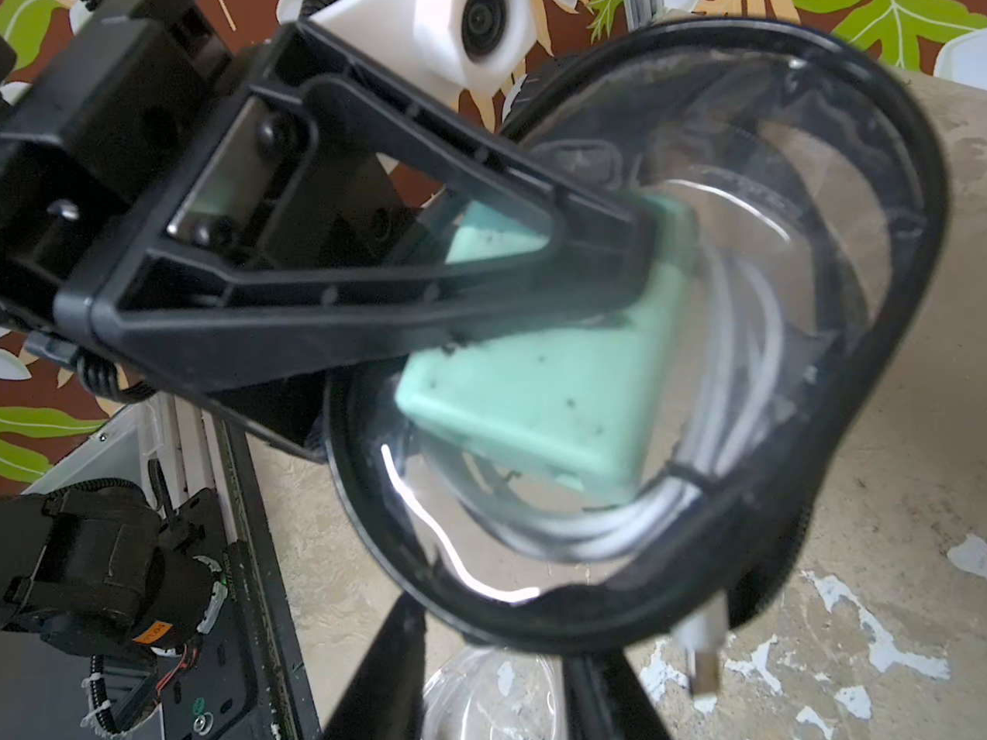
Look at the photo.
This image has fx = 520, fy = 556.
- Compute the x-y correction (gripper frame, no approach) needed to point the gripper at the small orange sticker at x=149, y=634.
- Left by 25.3 cm; down by 27.6 cm.
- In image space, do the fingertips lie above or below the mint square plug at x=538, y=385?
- Below.
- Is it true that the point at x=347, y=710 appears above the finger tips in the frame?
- No.
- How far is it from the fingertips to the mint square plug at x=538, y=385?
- 4.6 cm.
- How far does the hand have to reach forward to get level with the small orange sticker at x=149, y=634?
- 18.4 cm.
